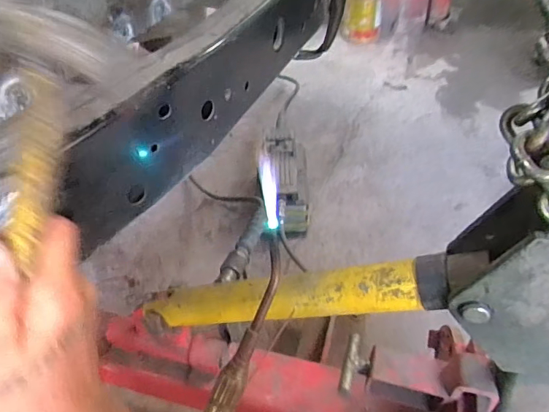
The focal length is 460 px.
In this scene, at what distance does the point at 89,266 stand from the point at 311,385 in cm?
66.7

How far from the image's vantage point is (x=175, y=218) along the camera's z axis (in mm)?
1253

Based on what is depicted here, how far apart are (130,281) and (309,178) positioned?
0.571 metres

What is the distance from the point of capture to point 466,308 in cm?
44.8

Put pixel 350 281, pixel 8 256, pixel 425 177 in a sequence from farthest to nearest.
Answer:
pixel 425 177 > pixel 350 281 > pixel 8 256

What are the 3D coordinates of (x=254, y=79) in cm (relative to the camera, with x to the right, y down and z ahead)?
(-2.3, -14.3, 51.4)

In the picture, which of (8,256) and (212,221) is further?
(212,221)

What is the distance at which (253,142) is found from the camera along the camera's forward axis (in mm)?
1411

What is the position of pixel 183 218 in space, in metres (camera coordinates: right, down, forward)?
(-0.252, 0.033, 1.252)

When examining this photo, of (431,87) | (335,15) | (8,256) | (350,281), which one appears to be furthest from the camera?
(431,87)

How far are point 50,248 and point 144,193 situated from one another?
16.2 cm

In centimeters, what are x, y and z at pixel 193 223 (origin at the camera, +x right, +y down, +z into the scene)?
(-22.1, 4.8, 122.7)

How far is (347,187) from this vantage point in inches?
52.10

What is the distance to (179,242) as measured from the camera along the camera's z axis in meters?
1.186

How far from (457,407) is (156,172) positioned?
464 millimetres

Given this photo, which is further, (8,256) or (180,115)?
(180,115)

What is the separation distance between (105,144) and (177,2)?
0.541 feet

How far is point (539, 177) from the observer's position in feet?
1.118

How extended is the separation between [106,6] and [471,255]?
42.1 cm

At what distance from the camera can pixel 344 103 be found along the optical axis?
1614 mm

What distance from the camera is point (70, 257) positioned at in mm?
262

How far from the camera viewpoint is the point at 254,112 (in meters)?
1.599

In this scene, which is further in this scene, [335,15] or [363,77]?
[363,77]
